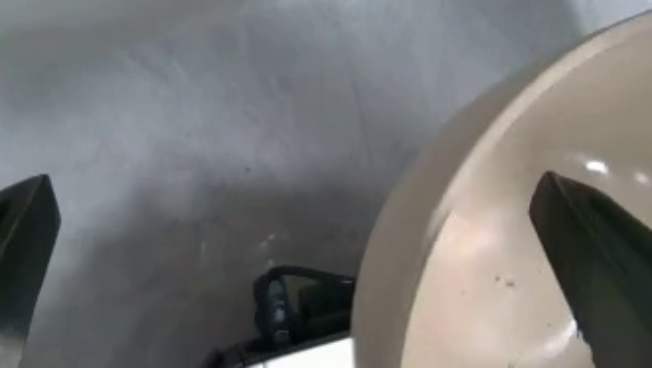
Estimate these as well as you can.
> Estimate how far from the lens the surface at (534,337) is.
Roughly 17.2 centimeters.
> Estimate how far from the lens the surface at (629,179) is.
Roughly 17.3 centimeters.
> Estimate how far from the lens the surface at (508,293) is.
Roughly 17.3 centimeters.
> Estimate how far from the lens the surface at (500,321) is.
Roughly 17.2 centimeters.
> Estimate how far from the lens the surface at (645,68) is.
Roughly 15.9 centimeters.
> Estimate how far from the lens the surface at (506,341) is.
Roughly 17.1 centimeters.
